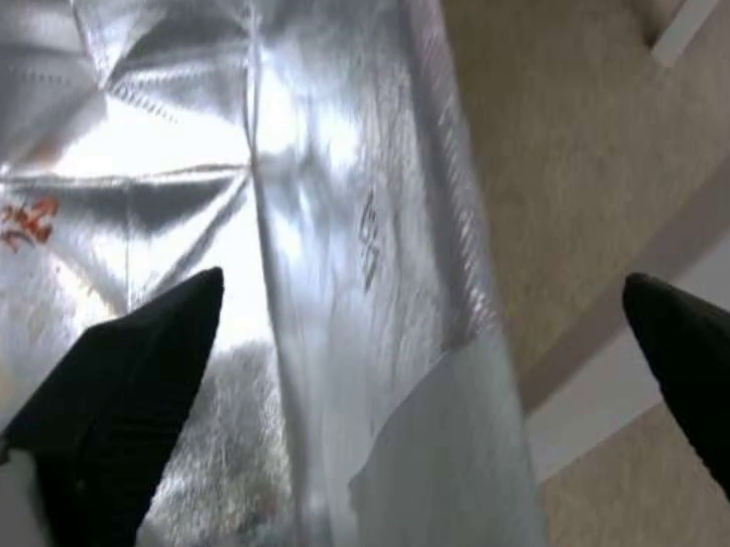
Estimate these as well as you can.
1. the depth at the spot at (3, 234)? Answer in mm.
It's roughly 335 mm from the lens.
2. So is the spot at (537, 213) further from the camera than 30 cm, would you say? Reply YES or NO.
YES
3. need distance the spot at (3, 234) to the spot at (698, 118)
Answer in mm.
About 688 mm, straight-line.
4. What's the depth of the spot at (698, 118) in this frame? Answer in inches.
Close to 22.2 in.
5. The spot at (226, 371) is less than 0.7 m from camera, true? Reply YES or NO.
YES
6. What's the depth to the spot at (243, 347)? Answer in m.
0.339 m, roughly.
